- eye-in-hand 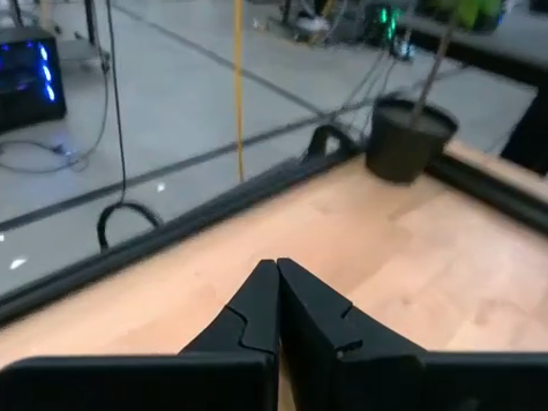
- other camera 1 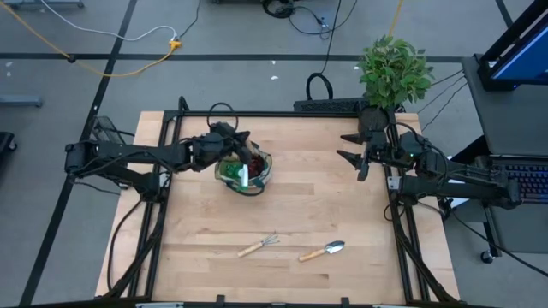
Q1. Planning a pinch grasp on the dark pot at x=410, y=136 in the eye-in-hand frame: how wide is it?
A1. 10.2 cm

